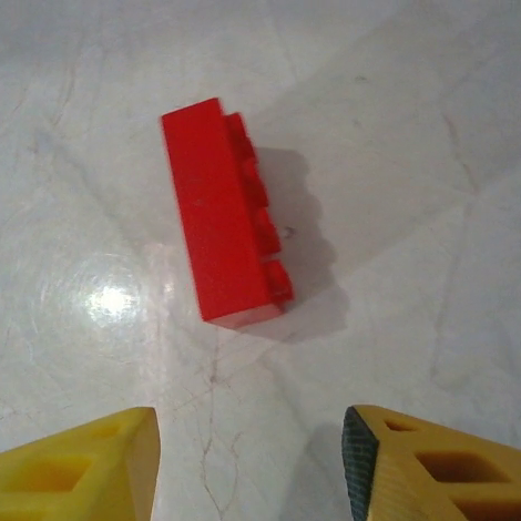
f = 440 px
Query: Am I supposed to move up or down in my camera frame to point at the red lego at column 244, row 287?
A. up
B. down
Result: A. up
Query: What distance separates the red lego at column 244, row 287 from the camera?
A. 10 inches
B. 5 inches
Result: B. 5 inches
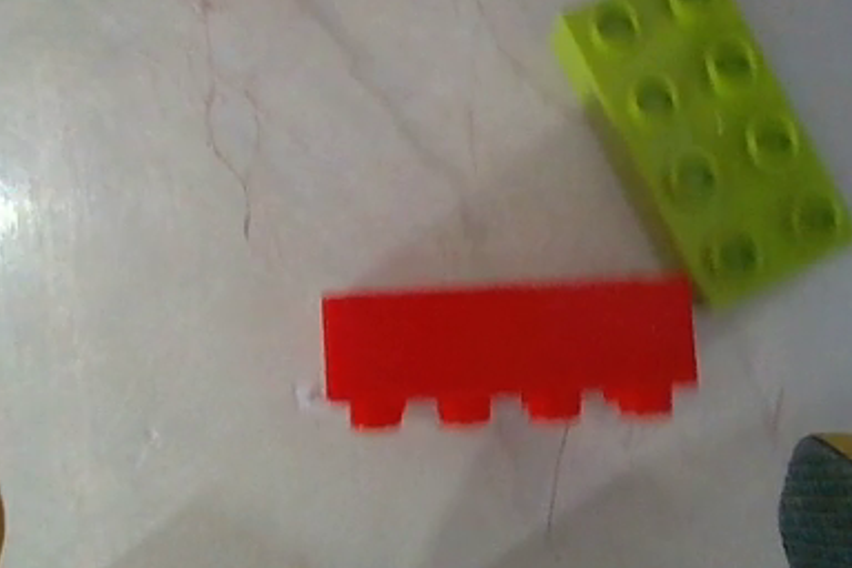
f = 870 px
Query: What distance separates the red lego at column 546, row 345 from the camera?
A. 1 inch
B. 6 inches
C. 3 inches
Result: B. 6 inches
